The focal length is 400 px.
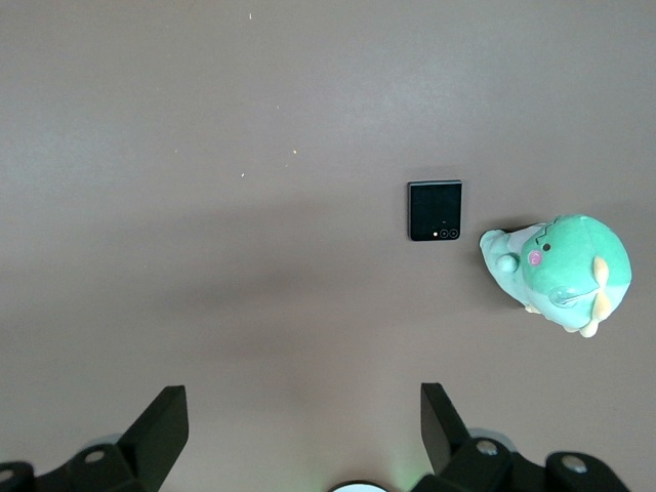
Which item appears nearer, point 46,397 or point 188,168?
point 188,168

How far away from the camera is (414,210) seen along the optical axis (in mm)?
558

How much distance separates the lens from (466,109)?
530 mm

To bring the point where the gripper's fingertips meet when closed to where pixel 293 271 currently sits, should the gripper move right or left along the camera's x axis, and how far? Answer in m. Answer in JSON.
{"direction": "left", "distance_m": 0.044}

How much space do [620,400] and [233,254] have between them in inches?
25.66

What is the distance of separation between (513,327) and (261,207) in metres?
0.419

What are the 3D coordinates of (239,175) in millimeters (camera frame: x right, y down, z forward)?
(-129, -102, 560)

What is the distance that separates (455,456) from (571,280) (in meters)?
0.366

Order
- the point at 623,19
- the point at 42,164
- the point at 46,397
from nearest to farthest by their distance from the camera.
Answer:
the point at 623,19, the point at 42,164, the point at 46,397

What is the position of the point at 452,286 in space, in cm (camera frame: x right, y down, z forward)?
(18.2, 5.8, 59.1)

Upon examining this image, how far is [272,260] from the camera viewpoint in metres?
0.590

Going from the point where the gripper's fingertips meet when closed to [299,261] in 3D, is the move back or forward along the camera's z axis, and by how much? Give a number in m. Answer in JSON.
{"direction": "forward", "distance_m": 0.425}

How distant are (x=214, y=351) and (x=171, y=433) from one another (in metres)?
0.520

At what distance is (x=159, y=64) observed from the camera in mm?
528

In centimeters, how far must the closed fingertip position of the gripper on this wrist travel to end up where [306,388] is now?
50.7

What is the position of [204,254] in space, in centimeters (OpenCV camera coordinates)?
(-18.8, 1.1, 59.1)

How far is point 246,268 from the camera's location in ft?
1.948

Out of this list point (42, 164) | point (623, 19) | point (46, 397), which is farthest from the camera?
point (46, 397)

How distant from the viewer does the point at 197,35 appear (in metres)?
0.518

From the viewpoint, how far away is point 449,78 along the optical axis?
1.709 ft

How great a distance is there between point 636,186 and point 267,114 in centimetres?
52.0

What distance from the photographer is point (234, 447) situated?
0.674 metres

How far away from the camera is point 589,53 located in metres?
0.507

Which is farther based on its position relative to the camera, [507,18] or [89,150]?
[89,150]

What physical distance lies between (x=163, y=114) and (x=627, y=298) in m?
0.723

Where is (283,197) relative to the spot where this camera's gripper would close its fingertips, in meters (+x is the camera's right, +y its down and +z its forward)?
(-0.056, -0.131, 0.402)

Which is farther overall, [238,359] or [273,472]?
[273,472]
